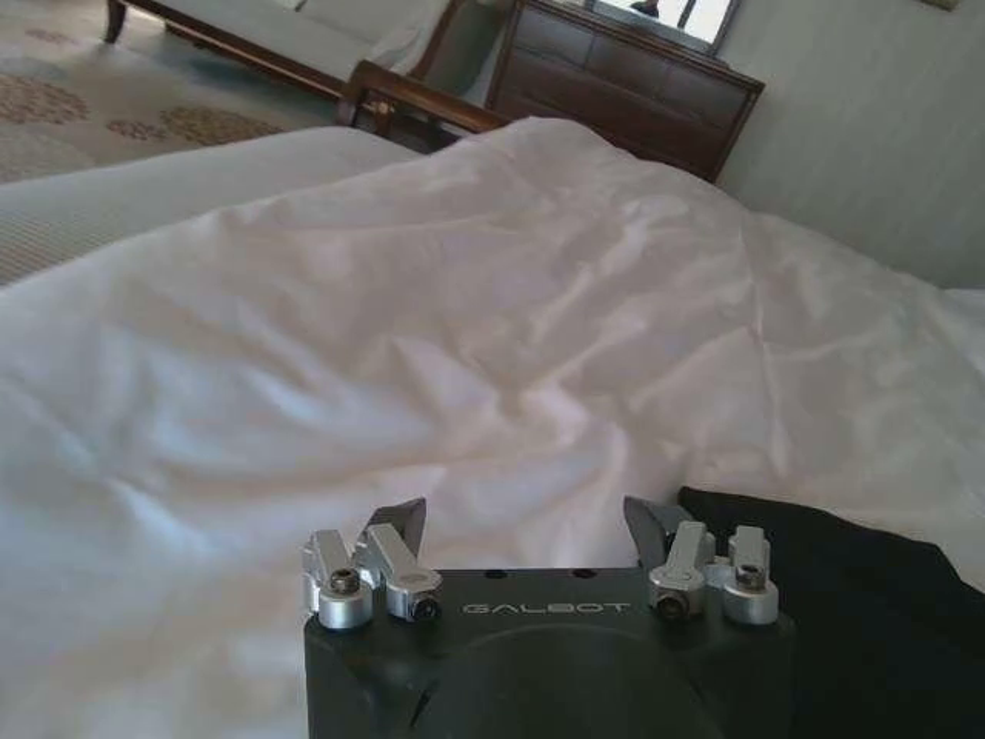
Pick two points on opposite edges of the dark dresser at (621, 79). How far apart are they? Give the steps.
Real span ~ 110.4 cm
Edges: (505, 43), (745, 119)
Span in pixels = sqrt((745 - 505)**2 + (119 - 43)**2) = 252 px
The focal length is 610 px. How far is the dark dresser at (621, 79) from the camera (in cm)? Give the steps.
Depth = focal length * real span / span in pixels = 610 * 110.4 / 252 = 267.2 cm
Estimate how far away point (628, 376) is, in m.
0.484
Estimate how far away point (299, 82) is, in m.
2.916
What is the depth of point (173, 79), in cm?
279.9
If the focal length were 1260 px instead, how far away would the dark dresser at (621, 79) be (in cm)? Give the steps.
Depth = focal length * real span / span in pixels = 1260 * 110.4 / 252 = 552.0 cm
